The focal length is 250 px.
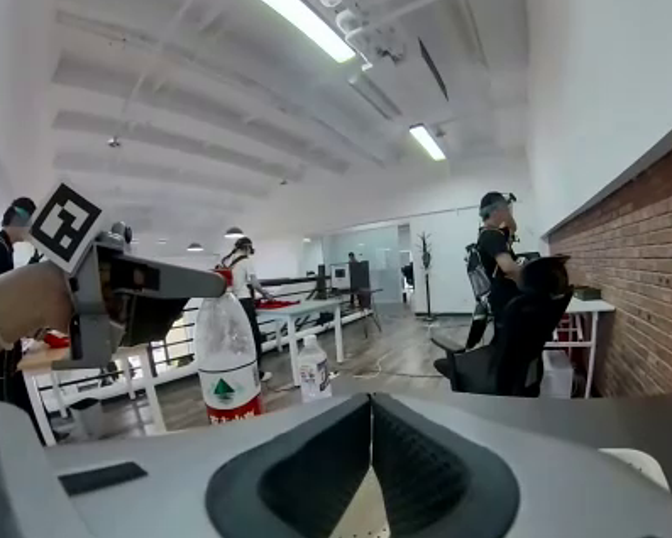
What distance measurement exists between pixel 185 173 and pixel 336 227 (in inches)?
142.54

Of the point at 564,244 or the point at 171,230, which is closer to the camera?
the point at 564,244

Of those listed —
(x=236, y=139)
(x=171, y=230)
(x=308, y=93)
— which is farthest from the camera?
(x=171, y=230)

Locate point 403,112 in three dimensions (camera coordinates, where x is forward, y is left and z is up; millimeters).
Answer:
(2524, -715, 1762)

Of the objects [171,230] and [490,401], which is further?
[171,230]

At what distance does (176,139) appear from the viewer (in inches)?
154.73

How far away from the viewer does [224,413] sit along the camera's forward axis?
0.806 ft

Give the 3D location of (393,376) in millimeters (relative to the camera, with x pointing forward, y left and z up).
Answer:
(2445, -569, -1105)

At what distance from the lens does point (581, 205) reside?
1235 millimetres

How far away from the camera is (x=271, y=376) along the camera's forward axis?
2.782 meters

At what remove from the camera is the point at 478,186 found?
419.5 centimetres

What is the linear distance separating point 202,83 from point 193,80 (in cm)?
12.1

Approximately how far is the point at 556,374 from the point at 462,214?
3.642 metres

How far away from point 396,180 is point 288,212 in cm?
287.6

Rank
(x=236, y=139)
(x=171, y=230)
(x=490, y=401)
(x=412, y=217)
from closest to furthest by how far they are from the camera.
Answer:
(x=490, y=401), (x=236, y=139), (x=412, y=217), (x=171, y=230)

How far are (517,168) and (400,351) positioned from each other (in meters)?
3.852

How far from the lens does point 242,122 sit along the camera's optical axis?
378.8 cm

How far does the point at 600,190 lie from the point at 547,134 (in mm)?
1451

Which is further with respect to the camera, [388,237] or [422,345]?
[388,237]

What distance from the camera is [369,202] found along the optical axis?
17.964ft

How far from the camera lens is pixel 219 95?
306.9cm

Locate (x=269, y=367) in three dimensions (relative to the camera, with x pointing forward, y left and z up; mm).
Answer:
(3052, 835, -1219)

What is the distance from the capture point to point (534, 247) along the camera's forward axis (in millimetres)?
3629
